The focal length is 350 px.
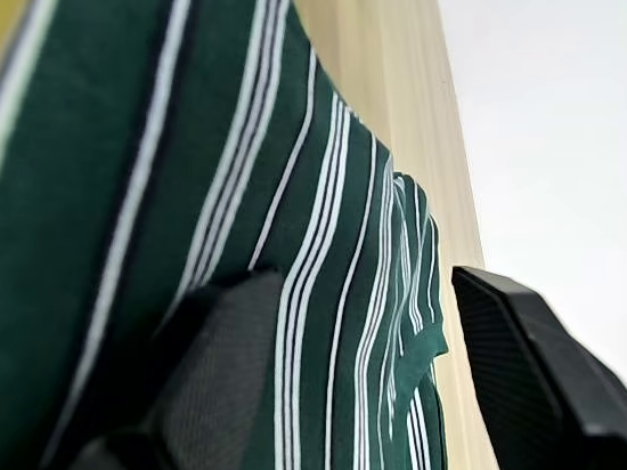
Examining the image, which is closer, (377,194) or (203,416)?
(203,416)

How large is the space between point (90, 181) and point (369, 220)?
10.8cm

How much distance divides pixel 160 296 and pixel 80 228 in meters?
0.02

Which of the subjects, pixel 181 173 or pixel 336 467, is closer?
pixel 181 173

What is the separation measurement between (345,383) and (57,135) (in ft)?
0.40

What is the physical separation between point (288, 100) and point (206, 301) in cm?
6.8

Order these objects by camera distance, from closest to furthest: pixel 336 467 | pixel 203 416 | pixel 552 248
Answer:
1. pixel 203 416
2. pixel 336 467
3. pixel 552 248

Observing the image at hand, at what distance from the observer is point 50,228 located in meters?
0.07

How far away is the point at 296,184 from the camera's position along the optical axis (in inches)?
4.61

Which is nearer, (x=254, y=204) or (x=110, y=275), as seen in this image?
(x=110, y=275)

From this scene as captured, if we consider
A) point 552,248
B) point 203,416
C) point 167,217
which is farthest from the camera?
point 552,248

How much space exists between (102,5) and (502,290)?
10.1cm

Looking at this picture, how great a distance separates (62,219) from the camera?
69 mm

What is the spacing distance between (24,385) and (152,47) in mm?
72

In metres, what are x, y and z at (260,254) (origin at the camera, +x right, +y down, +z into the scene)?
(-0.016, 0.006, 0.105)

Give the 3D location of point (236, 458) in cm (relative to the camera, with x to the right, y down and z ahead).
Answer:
(-1.6, 4.7, 7.2)

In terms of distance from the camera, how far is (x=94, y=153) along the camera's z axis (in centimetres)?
7.4

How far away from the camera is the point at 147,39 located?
82 millimetres

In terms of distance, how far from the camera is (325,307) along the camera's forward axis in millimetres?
129

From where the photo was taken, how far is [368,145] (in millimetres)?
159

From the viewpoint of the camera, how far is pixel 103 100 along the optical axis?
2.98 inches

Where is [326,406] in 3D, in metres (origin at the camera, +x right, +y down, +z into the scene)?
(0.005, 0.063, 0.125)

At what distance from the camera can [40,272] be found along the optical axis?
2.61 inches
